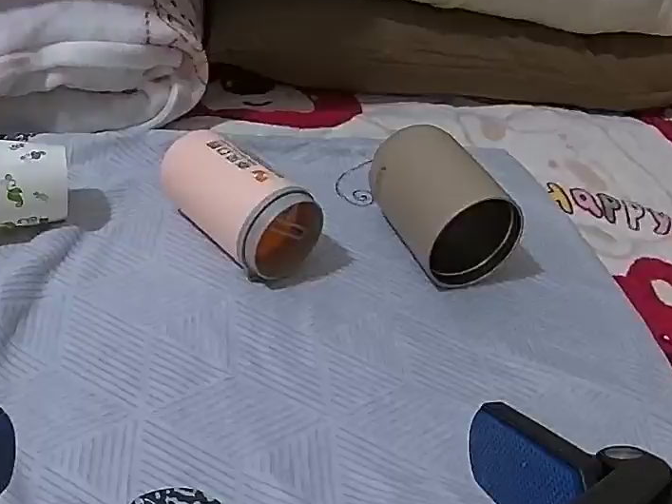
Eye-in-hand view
> Does the right side of the frame lie nearer to the beige cylinder located at (442,203) than the left side does?
Yes.
> Suppose the grey cloth located at (226,439) moved straight down the image without any sideways drift. Would it end up in the right half of the frame?
No.
